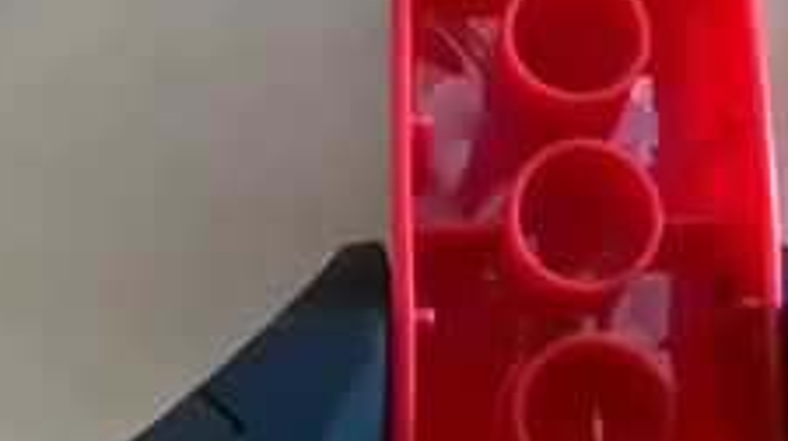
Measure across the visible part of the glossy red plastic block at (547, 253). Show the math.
Physical size ≈ 3.0 cm
Opposite edges: (394, 253), (775, 253)
Size in pixels = 775 - 394 = 381 px
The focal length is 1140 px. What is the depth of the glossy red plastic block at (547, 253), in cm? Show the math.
Distance from the camera = focal length * physical size / size in pixels = 1140 * 3.0 / 381 = 9.0 cm
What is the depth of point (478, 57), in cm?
10.1
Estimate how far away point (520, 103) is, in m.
0.096
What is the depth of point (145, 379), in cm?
11.6
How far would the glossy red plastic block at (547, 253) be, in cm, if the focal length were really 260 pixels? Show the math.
Distance from the camera = focal length * physical size / size in pixels = 260 * 3.0 / 381 = 2.0 cm
